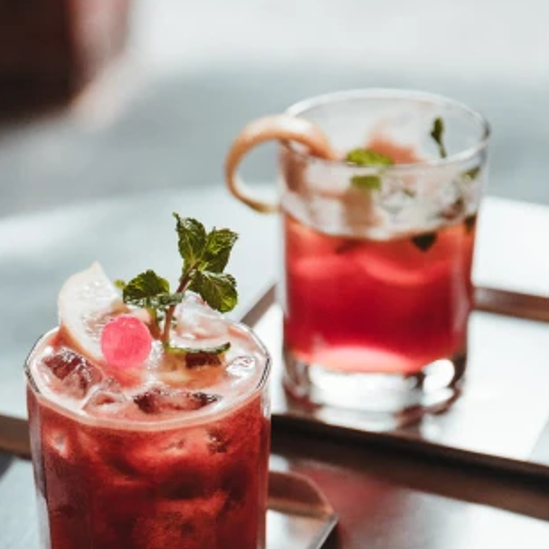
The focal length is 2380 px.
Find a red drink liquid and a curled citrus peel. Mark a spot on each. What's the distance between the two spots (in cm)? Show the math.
Red drink liquid: pixel (154, 487), depth ≈ 74.1 cm
Curled citrus peel: pixel (268, 136), depth ≈ 85.8 cm
Offset across the image ≈ 13.4 cm
Depth offset = 85.8 - 74.1 = 11.7 cm
Total distance = √(offset across the image² + depth offset²) = √(13.4² + 11.7²) = 17.8 cm
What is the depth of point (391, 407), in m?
0.88
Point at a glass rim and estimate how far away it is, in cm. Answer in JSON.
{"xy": [161, 419], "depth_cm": 73.1}
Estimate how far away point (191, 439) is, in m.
0.73
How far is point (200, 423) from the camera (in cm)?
73.3
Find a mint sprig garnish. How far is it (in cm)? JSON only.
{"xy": [193, 275], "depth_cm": 75.8}
